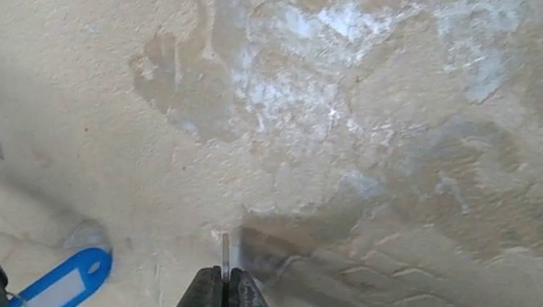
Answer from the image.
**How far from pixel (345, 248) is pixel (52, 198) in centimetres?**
11.1 centimeters

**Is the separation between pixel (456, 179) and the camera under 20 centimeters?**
yes

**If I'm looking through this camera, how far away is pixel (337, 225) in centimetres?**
13.9 centimeters

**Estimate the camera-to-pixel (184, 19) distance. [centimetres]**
14.4 centimeters

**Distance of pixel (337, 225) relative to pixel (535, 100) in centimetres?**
5.2 centimeters

